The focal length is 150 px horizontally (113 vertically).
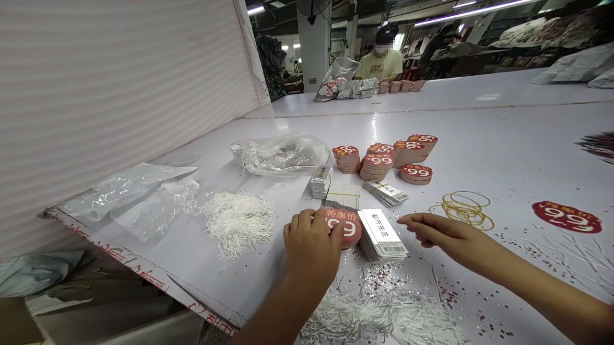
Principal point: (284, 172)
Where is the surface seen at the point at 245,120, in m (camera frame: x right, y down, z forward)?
(-0.310, -0.552, 1.205)

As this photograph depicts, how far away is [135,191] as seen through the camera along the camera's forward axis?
0.46 meters

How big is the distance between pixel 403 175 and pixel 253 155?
16.34 inches

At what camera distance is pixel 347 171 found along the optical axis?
46.3 cm

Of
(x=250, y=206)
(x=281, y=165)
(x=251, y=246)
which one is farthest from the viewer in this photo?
(x=281, y=165)

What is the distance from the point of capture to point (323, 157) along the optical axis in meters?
0.52

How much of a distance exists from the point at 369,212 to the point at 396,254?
0.08 metres

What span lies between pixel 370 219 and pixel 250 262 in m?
0.25

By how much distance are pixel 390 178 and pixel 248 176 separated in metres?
0.44

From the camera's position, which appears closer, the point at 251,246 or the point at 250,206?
the point at 251,246

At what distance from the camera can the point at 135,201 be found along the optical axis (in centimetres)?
49.5

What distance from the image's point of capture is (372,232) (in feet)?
0.80

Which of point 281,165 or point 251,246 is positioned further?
point 281,165

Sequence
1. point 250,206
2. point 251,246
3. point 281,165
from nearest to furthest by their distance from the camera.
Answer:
1. point 251,246
2. point 250,206
3. point 281,165

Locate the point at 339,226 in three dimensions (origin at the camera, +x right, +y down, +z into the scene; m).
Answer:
(0.086, 0.112, 0.233)

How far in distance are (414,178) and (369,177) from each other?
112 mm

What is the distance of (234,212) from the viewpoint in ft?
1.16

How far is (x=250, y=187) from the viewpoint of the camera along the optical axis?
487 millimetres

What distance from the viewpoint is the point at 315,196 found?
1.276 feet

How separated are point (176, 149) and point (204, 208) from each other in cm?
74.4

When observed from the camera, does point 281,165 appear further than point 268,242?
Yes

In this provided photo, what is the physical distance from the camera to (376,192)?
36.9 centimetres

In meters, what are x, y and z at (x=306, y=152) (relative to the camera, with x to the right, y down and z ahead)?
(0.069, -0.081, 0.463)
